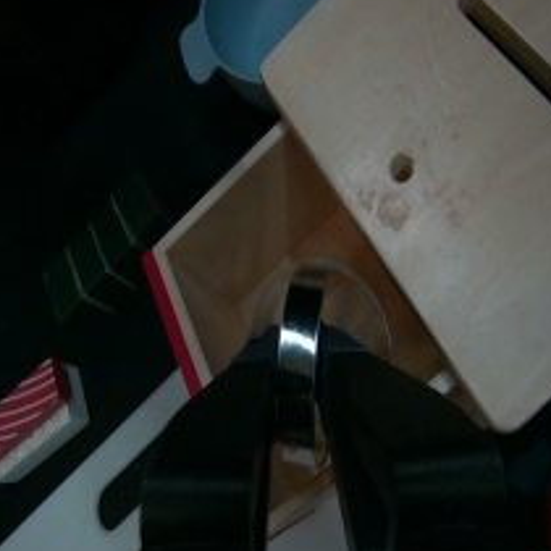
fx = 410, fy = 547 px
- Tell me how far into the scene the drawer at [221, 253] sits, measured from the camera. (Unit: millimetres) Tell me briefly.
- The depth of the drawer at [221, 253] is 232 mm.
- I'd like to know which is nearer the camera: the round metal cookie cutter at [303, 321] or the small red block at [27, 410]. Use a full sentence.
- In the depth comparison of the round metal cookie cutter at [303, 321] and the small red block at [27, 410], the closer one is the round metal cookie cutter.
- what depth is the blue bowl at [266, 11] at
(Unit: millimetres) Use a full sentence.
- From the lens, the blue bowl at [266, 11] is about 341 mm away.
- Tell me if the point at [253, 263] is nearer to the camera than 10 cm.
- No
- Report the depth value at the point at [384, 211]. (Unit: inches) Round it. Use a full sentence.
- Looking through the camera, the point at [384, 211] is about 6 in away.
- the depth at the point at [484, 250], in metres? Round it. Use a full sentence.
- In this image, the depth of the point at [484, 250] is roughly 0.14 m.
